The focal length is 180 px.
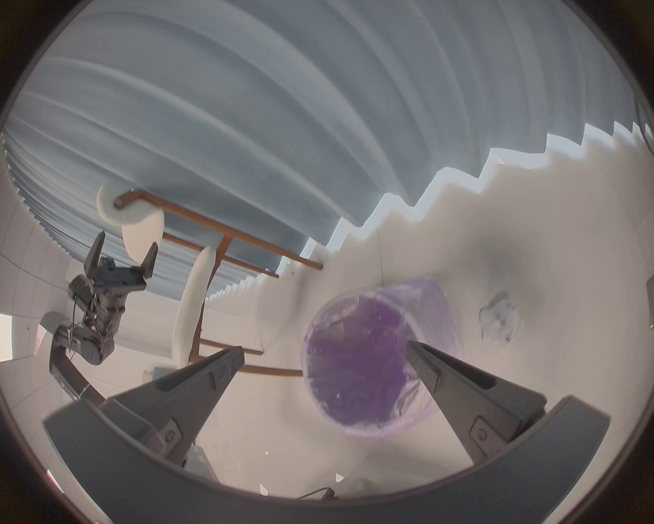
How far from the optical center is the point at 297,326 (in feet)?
2.359

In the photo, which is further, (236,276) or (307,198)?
(236,276)

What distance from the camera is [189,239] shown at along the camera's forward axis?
0.664 meters

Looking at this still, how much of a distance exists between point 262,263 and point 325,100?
784mm

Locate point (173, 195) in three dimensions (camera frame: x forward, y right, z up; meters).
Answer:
(0.476, -0.536, 0.234)

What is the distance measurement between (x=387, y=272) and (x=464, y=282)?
0.222 m

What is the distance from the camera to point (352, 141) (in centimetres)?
39.9

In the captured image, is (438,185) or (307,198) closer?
(438,185)

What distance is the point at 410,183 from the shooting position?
437 mm

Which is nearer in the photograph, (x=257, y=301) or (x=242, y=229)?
(x=242, y=229)

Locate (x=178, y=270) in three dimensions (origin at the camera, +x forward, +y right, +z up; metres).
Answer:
(1.160, -1.186, -0.065)

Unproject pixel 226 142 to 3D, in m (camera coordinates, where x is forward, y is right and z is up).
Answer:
(0.384, -0.273, 0.326)

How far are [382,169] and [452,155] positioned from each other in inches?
8.41

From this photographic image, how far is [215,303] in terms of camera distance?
171.2 centimetres

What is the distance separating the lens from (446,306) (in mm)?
372

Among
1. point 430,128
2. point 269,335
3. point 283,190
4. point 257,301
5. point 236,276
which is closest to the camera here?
point 430,128

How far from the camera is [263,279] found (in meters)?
1.082

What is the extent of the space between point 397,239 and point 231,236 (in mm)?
523

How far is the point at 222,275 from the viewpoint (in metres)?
1.209

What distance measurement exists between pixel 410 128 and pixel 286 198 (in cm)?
41.4

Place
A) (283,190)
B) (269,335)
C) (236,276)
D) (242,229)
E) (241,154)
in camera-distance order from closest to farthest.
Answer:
(241,154), (283,190), (242,229), (269,335), (236,276)

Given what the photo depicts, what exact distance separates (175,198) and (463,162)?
0.922 meters

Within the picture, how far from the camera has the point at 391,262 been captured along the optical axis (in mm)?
526
